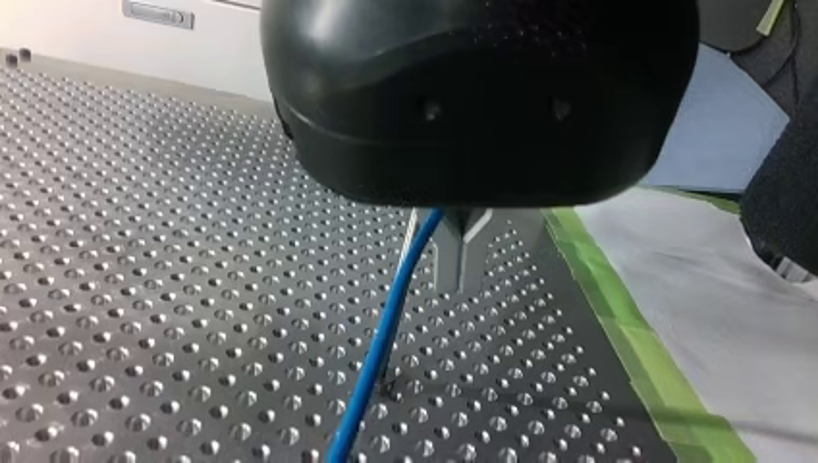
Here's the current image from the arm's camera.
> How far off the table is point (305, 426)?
About 0.0 cm
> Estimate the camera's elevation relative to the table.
About 19.2 cm
